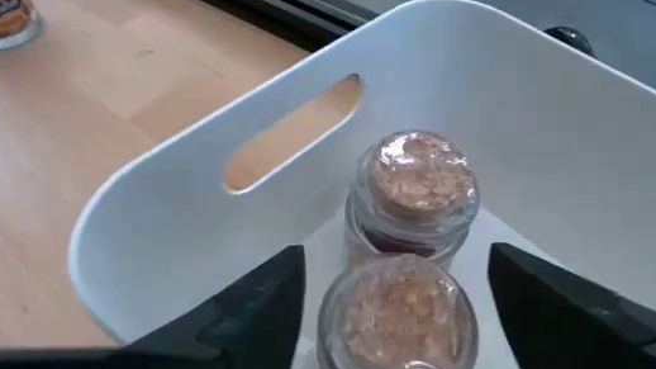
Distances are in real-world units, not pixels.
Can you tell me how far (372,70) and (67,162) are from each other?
15.5cm

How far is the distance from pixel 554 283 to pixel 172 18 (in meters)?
0.275

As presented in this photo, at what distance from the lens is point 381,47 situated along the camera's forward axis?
13.2 cm

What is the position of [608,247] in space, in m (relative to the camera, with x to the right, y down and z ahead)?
(0.101, 0.023, 0.140)

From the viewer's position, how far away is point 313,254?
0.169 metres

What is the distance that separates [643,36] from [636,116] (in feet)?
7.223

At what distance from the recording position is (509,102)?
0.458 feet

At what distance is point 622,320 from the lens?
63 mm

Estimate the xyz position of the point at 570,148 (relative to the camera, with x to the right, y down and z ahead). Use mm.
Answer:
(80, -12, 132)

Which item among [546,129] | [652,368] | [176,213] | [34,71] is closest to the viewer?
[652,368]

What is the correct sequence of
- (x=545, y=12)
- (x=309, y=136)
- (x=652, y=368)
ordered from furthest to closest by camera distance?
(x=545, y=12)
(x=309, y=136)
(x=652, y=368)

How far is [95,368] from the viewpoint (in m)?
0.036

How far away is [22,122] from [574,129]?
25.0cm

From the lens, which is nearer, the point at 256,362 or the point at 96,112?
the point at 256,362

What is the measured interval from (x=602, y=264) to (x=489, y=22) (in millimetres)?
97

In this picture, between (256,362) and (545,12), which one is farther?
(545,12)

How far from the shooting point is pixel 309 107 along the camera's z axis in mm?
228

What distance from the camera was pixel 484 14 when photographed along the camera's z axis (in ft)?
0.428

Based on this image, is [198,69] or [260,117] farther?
[198,69]

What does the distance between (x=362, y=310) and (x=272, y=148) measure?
129 mm

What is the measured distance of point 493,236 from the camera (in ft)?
0.556

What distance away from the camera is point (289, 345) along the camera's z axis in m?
0.090

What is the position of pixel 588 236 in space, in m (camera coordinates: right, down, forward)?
(0.095, 0.019, 0.144)
